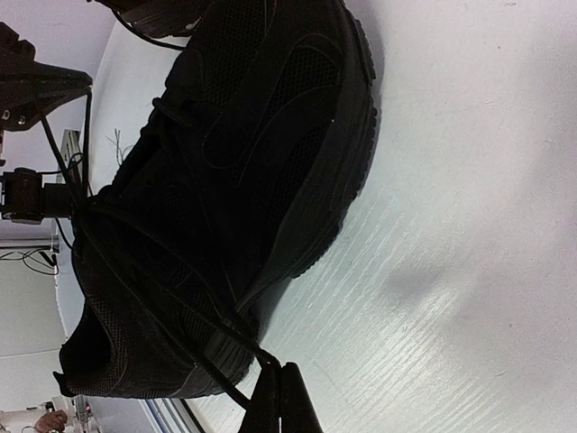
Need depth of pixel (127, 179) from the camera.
122 mm

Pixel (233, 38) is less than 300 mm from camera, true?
yes

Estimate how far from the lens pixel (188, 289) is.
125 mm

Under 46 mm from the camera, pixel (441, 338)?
no

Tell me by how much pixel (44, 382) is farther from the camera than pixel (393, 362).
1137 mm

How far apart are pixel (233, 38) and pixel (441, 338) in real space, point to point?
152 mm

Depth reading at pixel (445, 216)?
117 mm

